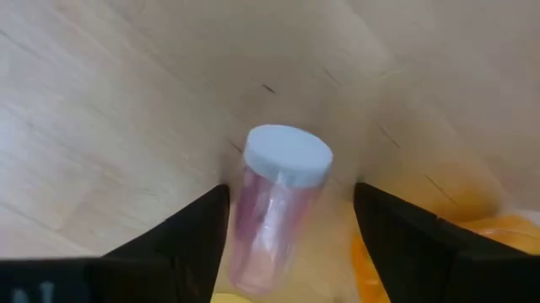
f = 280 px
How do I get my jaws over to the pale pink bottle at 274,214? Need all three directions. Measure in cm. Answer: Should be 0.9 cm to the left, 0.2 cm down and 0.8 cm back.
